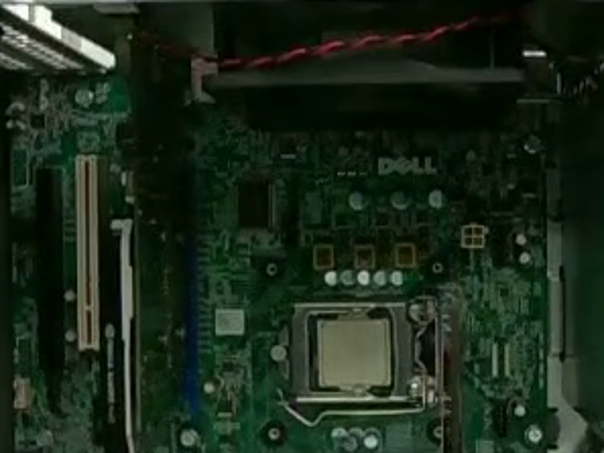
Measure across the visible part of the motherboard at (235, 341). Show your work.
Physical span ≈ 24.2 cm
Edges: (15, 341), (548, 341)
Apparent span = 548 − 15 = 533 px
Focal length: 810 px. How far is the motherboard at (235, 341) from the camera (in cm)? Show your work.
Distance from the camera = focal length × physical span / apparent span = 810 × 24.2 / 533 = 36.8 cm
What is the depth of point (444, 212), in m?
0.365
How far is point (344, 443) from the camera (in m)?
0.360
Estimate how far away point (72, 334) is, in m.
0.353
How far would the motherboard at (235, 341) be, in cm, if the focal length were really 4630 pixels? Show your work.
Distance from the camera = focal length × physical span / apparent span = 4630 × 24.2 / 533 = 210.2 cm
